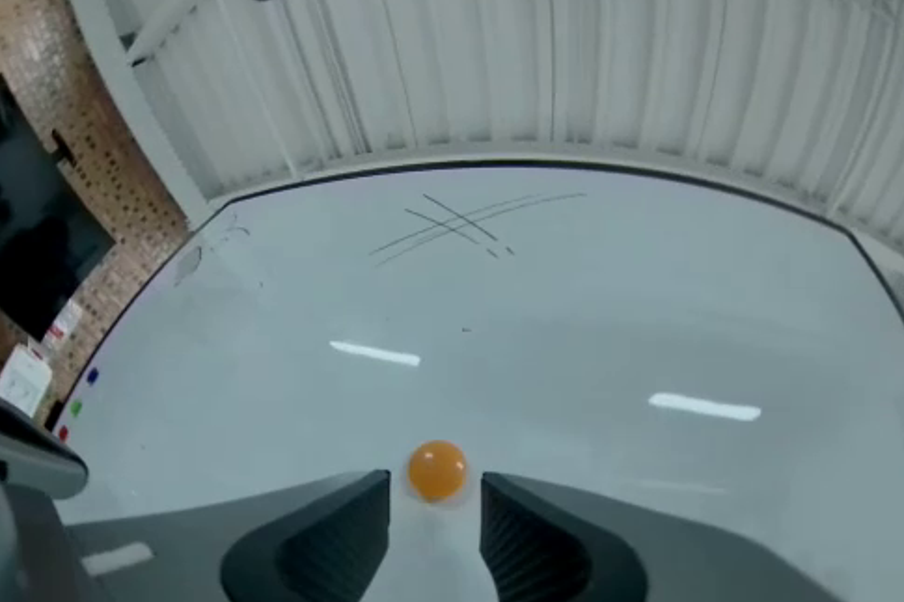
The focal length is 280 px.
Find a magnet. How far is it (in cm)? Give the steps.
Location: (437, 472)
Edge pixels: (437, 440), (437, 502)
Span in pixels = 502 - 440 = 62 px
True span ~ 3.1 cm
Depth = focal length * true span / span in pixels = 280 * 3.1 / 62 = 14.0 cm
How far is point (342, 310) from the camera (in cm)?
22.9
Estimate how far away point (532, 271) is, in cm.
21.3
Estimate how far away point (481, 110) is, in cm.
135.2
